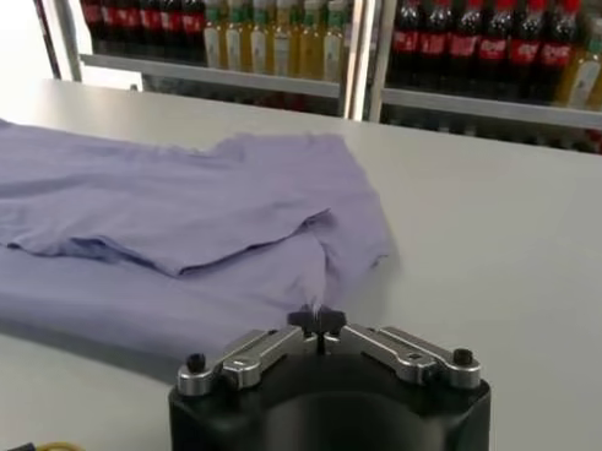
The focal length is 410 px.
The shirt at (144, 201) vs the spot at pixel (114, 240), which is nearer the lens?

The spot at pixel (114, 240).

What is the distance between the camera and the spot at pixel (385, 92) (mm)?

1092 millimetres.

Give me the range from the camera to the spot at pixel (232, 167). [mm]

461 millimetres.

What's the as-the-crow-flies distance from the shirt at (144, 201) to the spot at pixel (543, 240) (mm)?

375 millimetres.

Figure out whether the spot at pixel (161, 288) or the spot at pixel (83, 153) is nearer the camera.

The spot at pixel (161, 288).

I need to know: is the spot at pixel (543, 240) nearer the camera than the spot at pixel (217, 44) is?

Yes.

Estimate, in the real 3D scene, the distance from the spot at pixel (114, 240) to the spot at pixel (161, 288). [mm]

62 millimetres.

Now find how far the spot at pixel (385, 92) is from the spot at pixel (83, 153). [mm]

823 millimetres.

